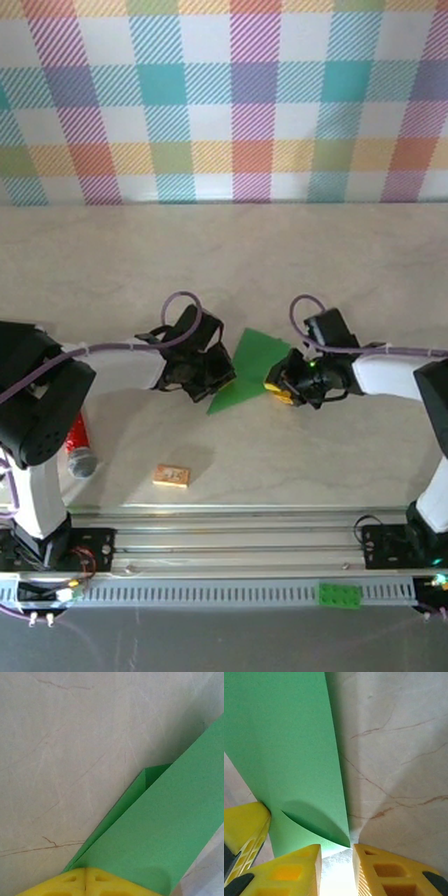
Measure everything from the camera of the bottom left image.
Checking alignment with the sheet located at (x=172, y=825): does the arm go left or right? Right.
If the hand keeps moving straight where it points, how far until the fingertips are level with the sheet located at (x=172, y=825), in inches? Around 0.6 inches to go.
